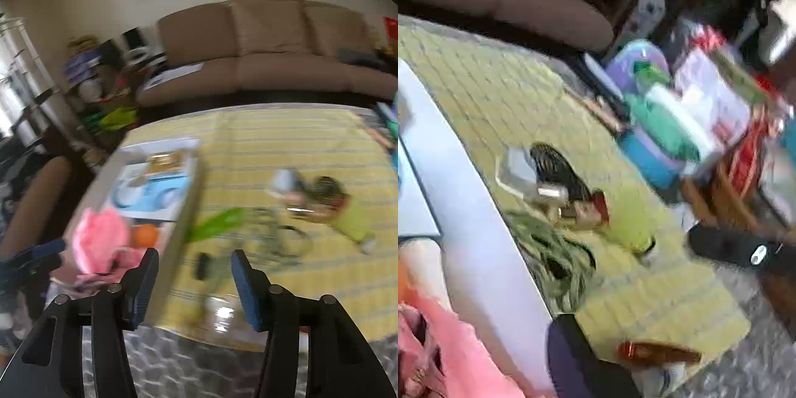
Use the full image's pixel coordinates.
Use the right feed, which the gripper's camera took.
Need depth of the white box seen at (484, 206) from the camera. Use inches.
roughly 10.4 inches

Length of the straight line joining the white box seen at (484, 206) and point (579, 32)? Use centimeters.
roughly 142.1 centimeters

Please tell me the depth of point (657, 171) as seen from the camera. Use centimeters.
roughly 71.6 centimeters

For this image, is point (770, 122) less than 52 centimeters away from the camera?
no

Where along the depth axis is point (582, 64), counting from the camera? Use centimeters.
roughly 90.3 centimeters

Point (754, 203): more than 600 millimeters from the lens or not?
yes

